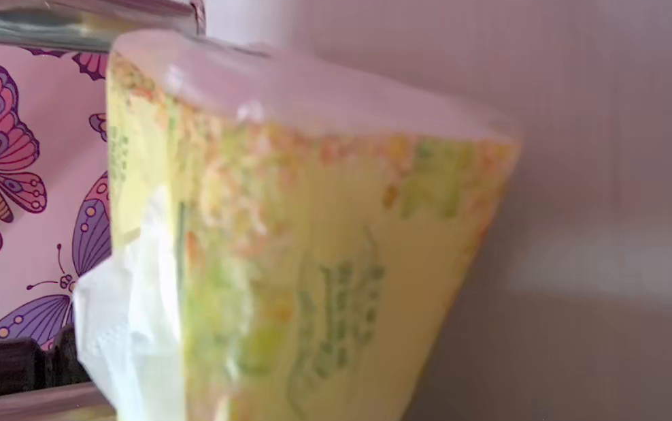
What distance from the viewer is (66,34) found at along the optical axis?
0.594 feet

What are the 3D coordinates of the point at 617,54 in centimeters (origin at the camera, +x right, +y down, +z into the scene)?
(3.5, -1.8, 6.1)

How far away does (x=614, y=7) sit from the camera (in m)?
0.061

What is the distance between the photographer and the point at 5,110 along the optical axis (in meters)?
0.529

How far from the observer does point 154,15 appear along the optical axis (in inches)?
7.71

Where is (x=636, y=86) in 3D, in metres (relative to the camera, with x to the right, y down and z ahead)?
(0.036, -0.014, 0.060)

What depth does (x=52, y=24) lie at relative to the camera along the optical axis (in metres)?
0.177

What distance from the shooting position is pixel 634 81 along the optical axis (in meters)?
0.060

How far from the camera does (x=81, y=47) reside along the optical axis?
18.8 centimetres

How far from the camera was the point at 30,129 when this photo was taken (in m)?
0.547

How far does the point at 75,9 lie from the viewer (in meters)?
0.179

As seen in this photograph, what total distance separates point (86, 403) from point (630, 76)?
0.678 feet

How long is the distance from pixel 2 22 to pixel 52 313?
1.680 ft

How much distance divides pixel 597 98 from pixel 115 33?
0.191 metres

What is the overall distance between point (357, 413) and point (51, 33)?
19.3 cm

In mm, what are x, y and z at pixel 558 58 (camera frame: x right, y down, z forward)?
(31, -20, 68)
